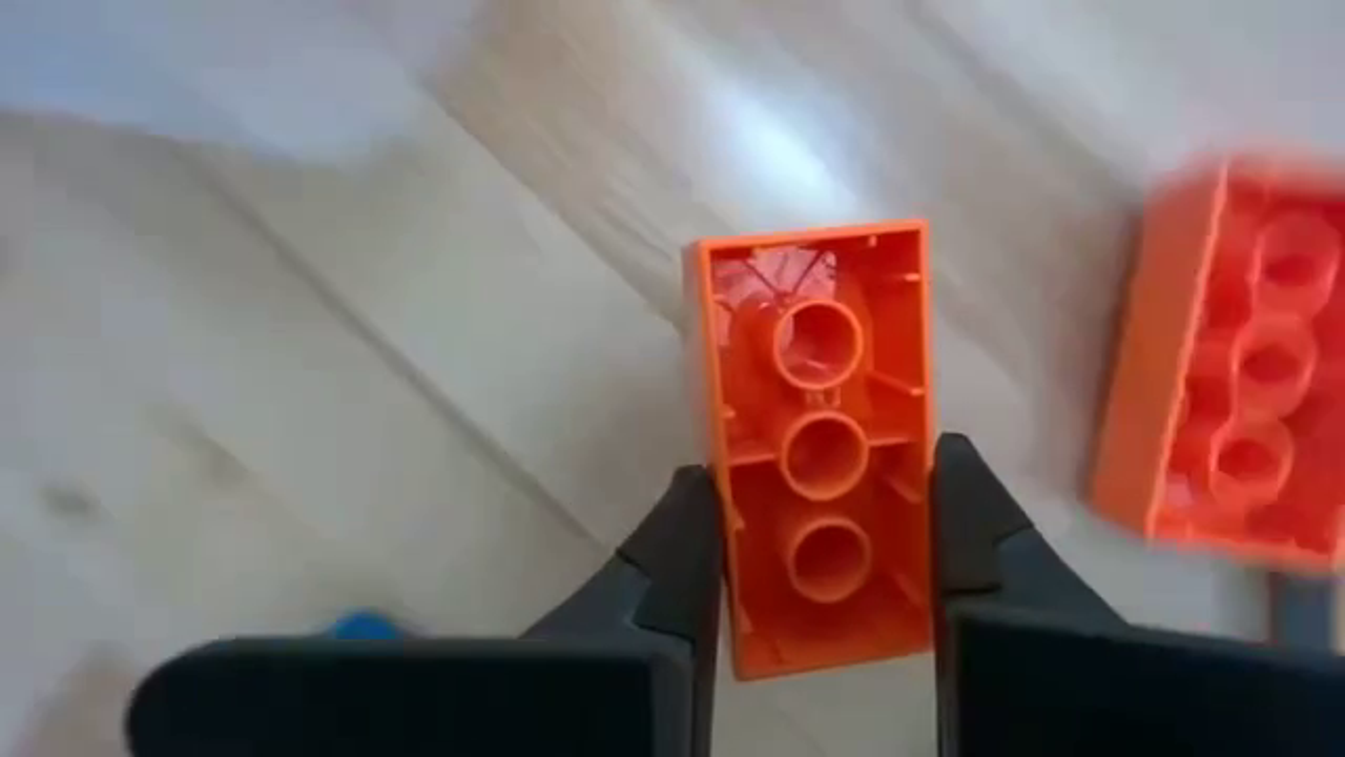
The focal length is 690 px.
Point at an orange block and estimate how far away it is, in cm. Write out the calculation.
Location: (810, 297)
Endpoints: (804, 232), (830, 664)
Span in the image = √((830 − 804)² + (664 − 232)²) = 433 px
Physical span ≈ 6.0 cm
Depth = focal length × physical span ÷ span in the image = 690 × 6.0 ÷ 433 = 9.6 cm
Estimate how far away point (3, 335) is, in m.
0.16
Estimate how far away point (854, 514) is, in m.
0.10
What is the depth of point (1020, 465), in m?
0.13
